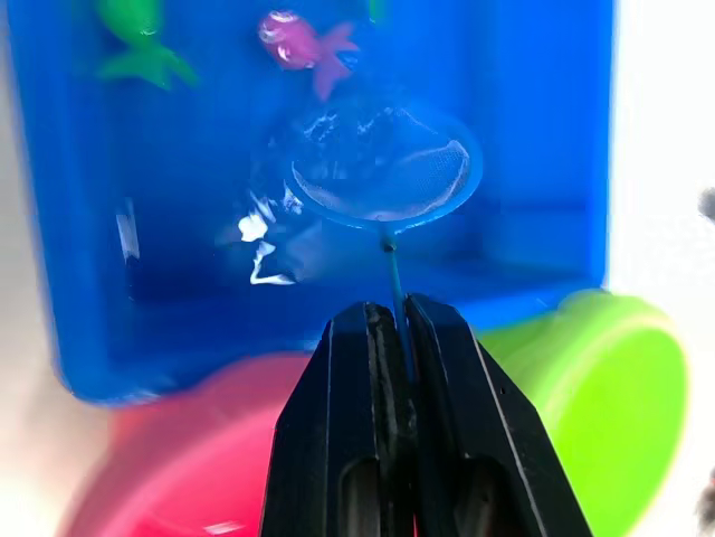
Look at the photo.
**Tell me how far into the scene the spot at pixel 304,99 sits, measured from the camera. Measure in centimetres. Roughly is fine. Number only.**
18

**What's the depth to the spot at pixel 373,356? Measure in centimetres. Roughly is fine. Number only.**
7

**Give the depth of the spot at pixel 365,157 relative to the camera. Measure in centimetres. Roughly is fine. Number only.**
19

